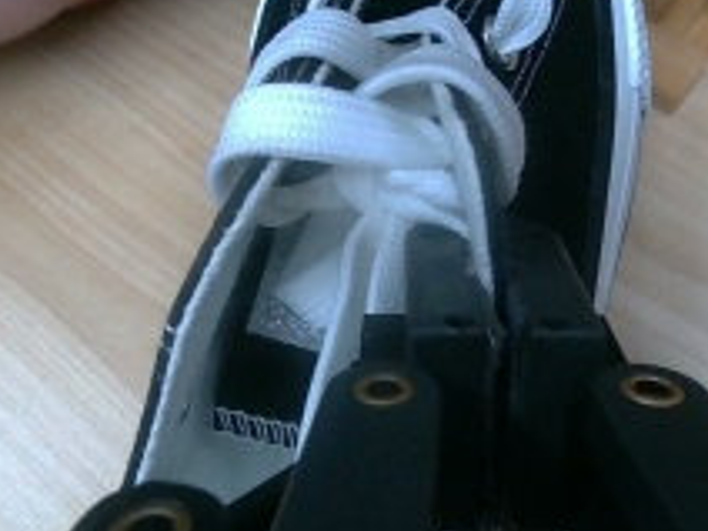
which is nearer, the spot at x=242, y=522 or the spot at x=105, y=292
The spot at x=242, y=522

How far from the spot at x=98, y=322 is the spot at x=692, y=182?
185 millimetres

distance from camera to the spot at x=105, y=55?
256 millimetres

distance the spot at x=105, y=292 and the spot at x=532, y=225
154 millimetres

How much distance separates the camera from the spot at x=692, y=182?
216 millimetres

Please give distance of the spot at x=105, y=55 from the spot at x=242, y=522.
227 millimetres

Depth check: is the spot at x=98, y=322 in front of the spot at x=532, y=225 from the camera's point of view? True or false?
False

